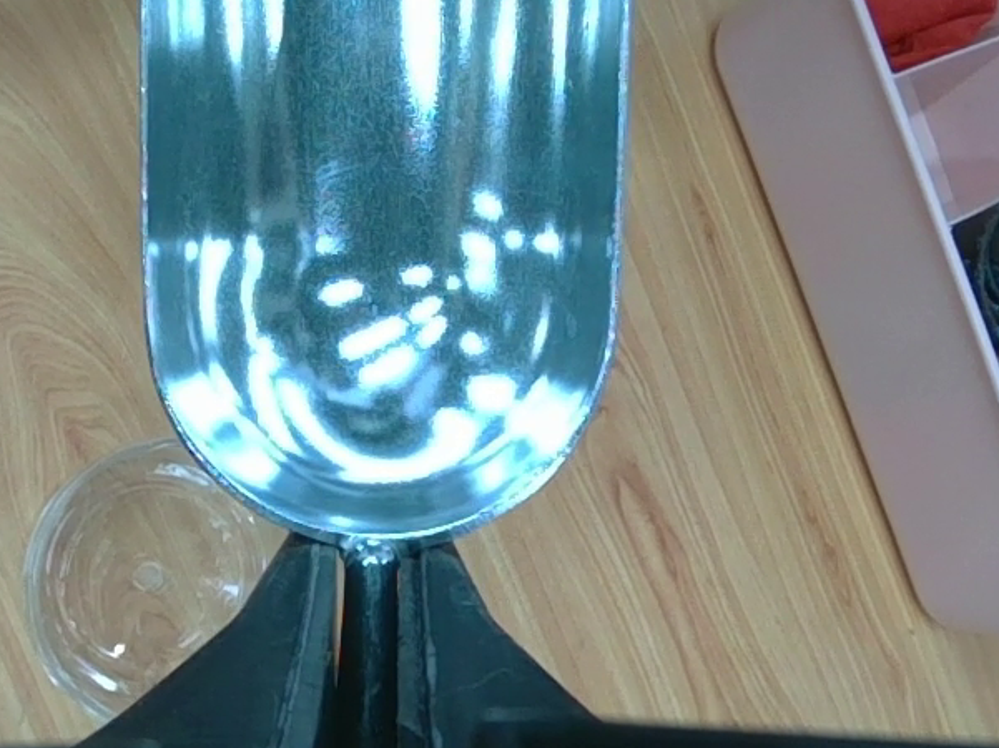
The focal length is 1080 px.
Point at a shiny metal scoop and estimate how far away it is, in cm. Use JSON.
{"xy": [379, 20], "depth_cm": 11.0}
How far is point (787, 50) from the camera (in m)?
0.412
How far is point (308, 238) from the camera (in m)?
0.113
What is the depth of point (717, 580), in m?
0.432
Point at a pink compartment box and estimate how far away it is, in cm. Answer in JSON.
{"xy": [993, 489], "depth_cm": 40.4}
